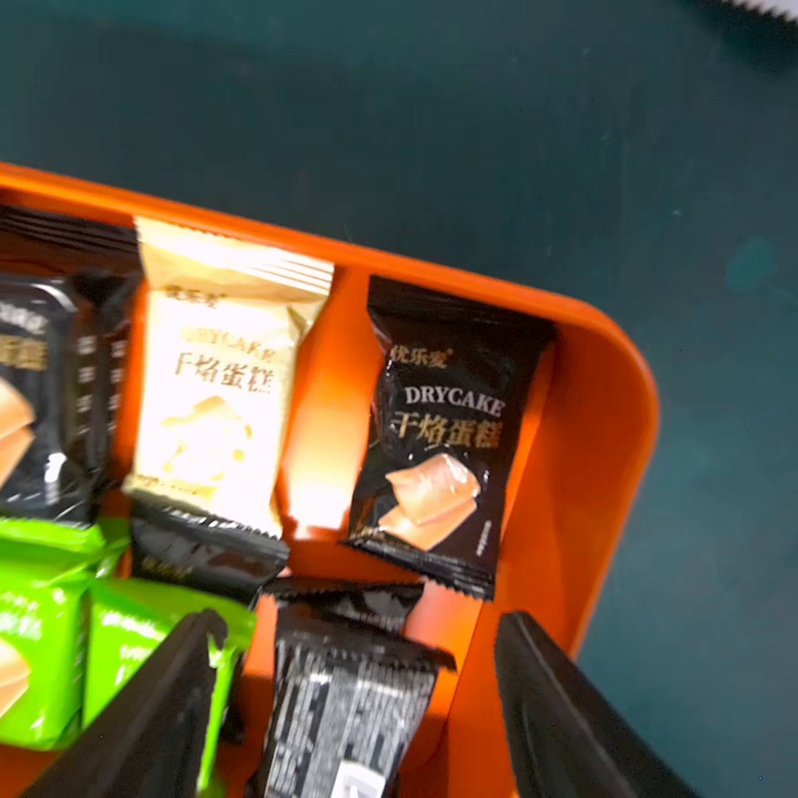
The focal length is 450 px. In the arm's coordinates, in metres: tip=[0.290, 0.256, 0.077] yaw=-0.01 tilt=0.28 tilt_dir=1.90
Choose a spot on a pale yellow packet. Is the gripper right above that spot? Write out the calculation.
Pale yellow packet: at (236, 294)
Going straight down, the gripper lands at: (353, 533)
Offset right in the image ≈ -0.035 m
Offset up in the image ≈ 0.069 m
Image right, in the arm's axes = (cos(yaw), sin(yaw)) = (cos(-0.01), sin(-0.01)) = (1.000, -0.010)
Image up, in the arm's axes = (-sin(yaw), cos(yaw)) = (0.010, 1.000)
Move = offset right × image right + offset up × image up = -0.035 × (1.000, -0.010) + 0.069 × (0.010, 1.000) = (-0.034, 0.069) m
New position = tip + move = (0.290, 0.256) + (-0.034, 0.069) = (0.256, 0.325) m
Distance to move = √((-0.034)² + 0.069²) = 0.077 m
Lined up (within 0.02 m)? 0.077 ≥ 0.02, so no
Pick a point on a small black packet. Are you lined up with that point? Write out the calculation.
Small black packet: at (369, 602)
Going straight down, the gripper lands at: (353, 533)
Offset right in the image ≈ 0.006 m
Offset up in the image ≈ -0.023 m
Image right, in the arm's axes = (cos(yaw), sin(yaw)) = (cos(-0.01), sin(-0.01)) = (1.000, -0.010)
Image up, in the arm's axes = (-sin(yaw), cos(yaw)) = (0.010, 1.000)
Move = offset right × image right + offset up × image up = 0.006 × (1.000, -0.010) + (-0.023) × (0.010, 1.000) = (0.006, -0.023) m
New position = tip + move = (0.290, 0.256) + (0.006, -0.023) = (0.296, 0.233) m
Distance to move = √(0.006² + (-0.023)²) = 0.024 m
Lined up (within 0.02 m)? 0.024 ≥ 0.02, so no
